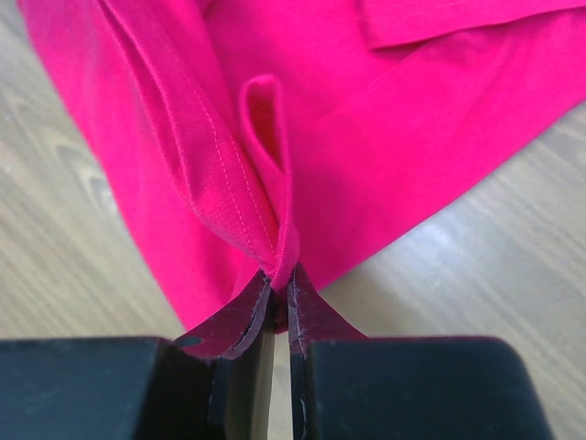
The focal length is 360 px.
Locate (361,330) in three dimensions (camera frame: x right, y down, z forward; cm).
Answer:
(4.0, 6.5, 22.0)

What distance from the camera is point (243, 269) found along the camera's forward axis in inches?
8.29

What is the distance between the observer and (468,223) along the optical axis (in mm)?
207

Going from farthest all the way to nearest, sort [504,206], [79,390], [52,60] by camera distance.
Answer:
[52,60]
[504,206]
[79,390]

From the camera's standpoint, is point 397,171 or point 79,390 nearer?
point 79,390

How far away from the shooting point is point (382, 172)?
0.210 m

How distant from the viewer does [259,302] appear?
9.8 centimetres

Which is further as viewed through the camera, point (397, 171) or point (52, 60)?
point (52, 60)

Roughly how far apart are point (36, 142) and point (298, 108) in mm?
193

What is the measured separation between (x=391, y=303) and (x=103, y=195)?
204 millimetres

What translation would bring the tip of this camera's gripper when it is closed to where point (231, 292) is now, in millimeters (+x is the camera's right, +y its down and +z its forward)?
(-33, 23, 67)

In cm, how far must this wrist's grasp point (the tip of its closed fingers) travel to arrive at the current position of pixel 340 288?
8.2

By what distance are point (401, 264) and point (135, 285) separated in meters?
0.176

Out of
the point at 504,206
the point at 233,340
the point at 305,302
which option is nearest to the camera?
the point at 233,340

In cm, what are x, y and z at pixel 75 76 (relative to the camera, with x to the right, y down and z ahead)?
(-14.5, -9.7, 23.7)

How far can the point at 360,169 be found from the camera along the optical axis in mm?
211

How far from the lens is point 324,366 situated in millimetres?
32

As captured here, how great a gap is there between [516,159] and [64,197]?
11.56 inches

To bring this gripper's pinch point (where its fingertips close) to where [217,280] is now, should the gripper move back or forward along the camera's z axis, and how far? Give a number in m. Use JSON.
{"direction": "forward", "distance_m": 0.068}

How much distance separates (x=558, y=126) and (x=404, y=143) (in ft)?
0.273

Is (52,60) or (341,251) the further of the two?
(52,60)

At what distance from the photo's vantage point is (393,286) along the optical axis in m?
0.215

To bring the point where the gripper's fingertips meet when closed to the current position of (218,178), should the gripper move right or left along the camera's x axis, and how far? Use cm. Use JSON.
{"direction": "left", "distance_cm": 2.4}

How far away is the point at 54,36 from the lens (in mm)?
239

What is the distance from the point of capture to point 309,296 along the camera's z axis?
4.04 inches

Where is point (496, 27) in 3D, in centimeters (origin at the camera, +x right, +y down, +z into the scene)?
(10.9, -10.5, 19.2)

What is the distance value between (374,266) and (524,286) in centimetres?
8.4
